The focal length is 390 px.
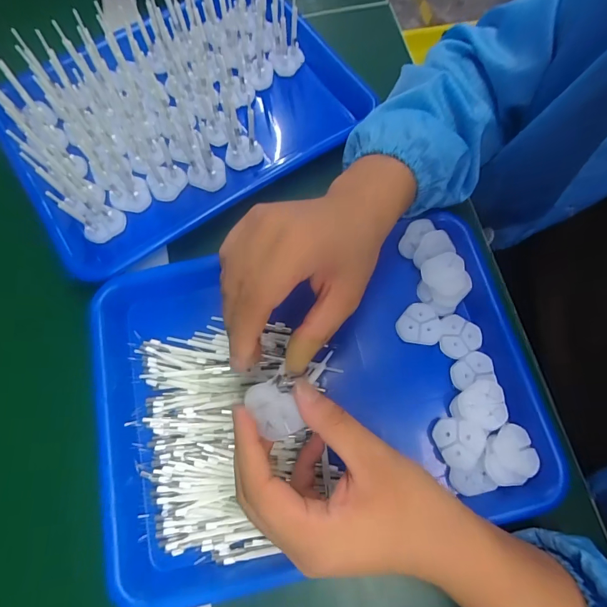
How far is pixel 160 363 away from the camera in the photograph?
12.68 inches

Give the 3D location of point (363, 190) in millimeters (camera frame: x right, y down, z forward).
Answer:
(47, -87, 301)

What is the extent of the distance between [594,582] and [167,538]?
0.887 ft

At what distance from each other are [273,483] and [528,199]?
1.029 ft

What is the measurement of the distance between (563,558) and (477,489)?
0.205 feet

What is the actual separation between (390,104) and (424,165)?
66mm

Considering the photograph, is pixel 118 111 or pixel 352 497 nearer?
pixel 352 497

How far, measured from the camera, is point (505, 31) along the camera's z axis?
31.3 centimetres

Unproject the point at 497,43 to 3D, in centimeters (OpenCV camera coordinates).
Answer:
(15.8, -21.2, 31.7)

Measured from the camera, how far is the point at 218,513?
27.9 cm

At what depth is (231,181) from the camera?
0.38 m

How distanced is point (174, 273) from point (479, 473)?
0.962 ft

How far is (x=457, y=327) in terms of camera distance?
13.02 inches

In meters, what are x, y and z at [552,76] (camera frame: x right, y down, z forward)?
(0.182, -0.166, 0.284)

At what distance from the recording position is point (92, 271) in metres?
0.34

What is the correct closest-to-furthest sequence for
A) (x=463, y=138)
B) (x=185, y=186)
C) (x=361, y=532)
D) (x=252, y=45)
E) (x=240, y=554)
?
(x=361, y=532)
(x=240, y=554)
(x=463, y=138)
(x=185, y=186)
(x=252, y=45)

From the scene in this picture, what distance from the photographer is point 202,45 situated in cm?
41.4

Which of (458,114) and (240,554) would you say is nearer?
(240,554)

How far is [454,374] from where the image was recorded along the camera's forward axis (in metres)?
0.32

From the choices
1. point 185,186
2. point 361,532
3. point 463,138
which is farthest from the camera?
point 185,186

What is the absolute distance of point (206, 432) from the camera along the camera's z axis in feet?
0.98

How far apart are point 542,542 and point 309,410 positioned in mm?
186

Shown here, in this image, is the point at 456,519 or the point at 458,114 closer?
the point at 456,519
